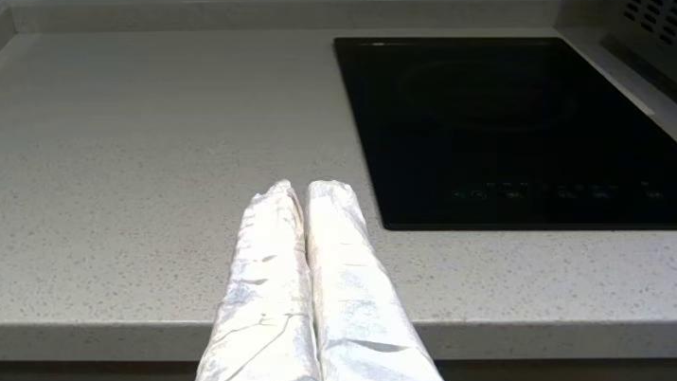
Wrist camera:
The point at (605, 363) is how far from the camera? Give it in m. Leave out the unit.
0.488
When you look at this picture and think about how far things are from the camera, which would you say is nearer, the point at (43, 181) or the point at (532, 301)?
point at (532, 301)
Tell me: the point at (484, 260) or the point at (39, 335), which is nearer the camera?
point at (39, 335)
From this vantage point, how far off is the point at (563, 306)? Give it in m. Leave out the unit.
0.455
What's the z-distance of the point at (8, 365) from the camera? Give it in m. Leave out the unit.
0.430
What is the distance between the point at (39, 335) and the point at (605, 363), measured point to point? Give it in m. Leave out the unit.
0.416
